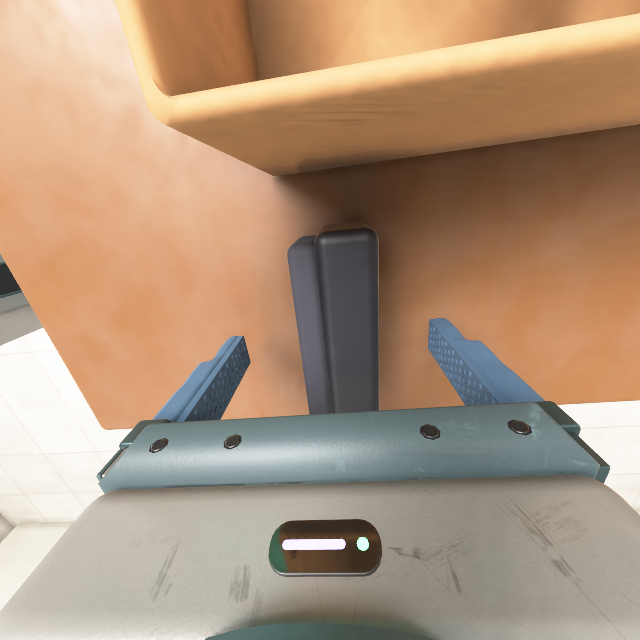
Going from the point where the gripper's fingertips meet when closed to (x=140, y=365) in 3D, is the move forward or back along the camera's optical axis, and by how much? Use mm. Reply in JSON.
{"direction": "forward", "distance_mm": 52}

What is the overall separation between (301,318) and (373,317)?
37mm

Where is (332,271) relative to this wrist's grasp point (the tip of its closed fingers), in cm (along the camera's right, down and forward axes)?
(-0.3, -3.6, -3.9)

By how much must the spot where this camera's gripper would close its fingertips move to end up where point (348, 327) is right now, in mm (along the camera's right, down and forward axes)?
(5, -10, -28)

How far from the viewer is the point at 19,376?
1.195 meters

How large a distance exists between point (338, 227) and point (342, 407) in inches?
3.96

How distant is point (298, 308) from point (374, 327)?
4.0 cm

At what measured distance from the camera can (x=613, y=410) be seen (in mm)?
1111

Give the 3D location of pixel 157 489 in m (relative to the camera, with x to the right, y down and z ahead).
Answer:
(-0.037, 0.039, 0.061)

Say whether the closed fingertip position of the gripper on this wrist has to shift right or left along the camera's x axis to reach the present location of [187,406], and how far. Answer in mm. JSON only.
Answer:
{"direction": "left", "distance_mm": 63}

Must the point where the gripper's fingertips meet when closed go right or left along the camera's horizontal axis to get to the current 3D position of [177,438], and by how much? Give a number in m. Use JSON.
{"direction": "left", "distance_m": 0.049}

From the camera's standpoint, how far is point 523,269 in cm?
17.0

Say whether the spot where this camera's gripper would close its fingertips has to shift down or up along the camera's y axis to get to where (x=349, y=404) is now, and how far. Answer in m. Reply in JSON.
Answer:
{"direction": "down", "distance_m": 0.036}

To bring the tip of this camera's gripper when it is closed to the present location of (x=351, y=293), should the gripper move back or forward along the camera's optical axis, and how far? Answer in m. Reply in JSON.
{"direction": "back", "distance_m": 0.035}

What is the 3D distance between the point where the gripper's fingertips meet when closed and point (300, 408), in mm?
91

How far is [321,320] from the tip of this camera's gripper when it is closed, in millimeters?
28

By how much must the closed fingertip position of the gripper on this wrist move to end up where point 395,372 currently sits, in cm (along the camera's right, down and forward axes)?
(4.9, 2.7, 4.2)

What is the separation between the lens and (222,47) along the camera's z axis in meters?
0.087

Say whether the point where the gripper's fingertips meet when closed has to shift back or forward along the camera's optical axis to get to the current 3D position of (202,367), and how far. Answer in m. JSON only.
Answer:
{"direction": "back", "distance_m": 0.031}

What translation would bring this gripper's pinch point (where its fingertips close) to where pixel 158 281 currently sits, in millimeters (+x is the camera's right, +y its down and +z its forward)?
(-122, -40, 22)
